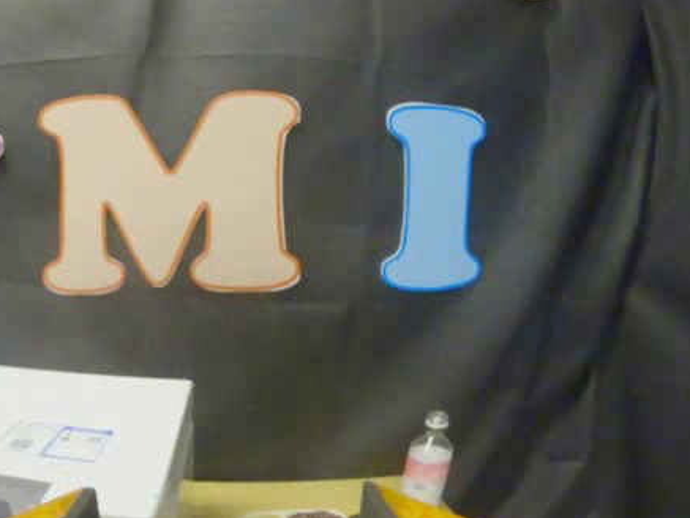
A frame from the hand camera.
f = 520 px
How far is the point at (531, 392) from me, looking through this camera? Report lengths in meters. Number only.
0.828
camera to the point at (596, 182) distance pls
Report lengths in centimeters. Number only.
77.5
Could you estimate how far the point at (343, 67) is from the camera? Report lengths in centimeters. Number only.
69.8
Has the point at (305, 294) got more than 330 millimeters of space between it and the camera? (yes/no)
yes
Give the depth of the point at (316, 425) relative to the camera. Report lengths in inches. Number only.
29.3
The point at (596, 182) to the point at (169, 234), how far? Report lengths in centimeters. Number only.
69.1
